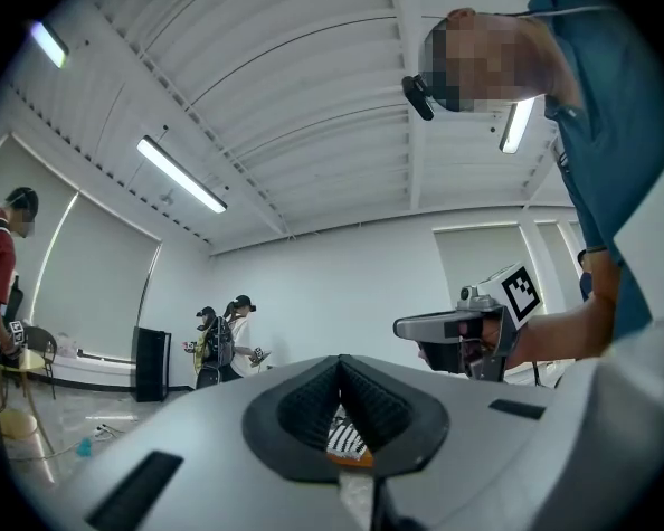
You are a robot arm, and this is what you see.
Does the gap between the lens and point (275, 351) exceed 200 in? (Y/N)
N

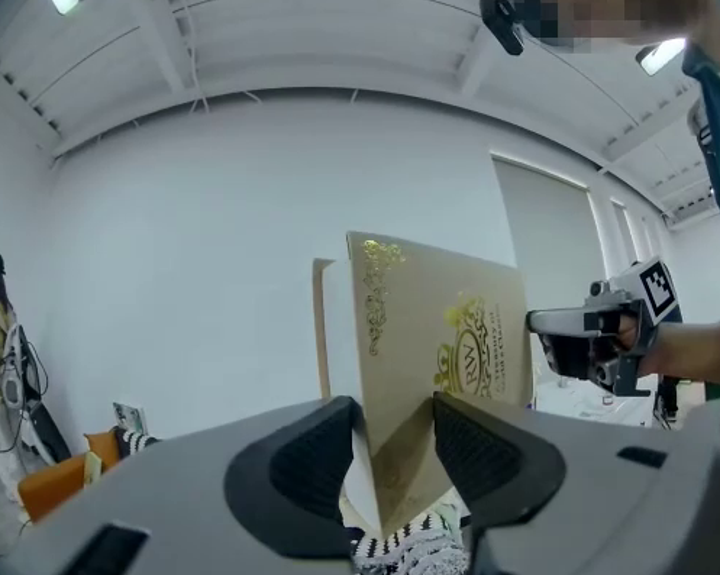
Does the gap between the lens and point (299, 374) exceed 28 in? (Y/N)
Y

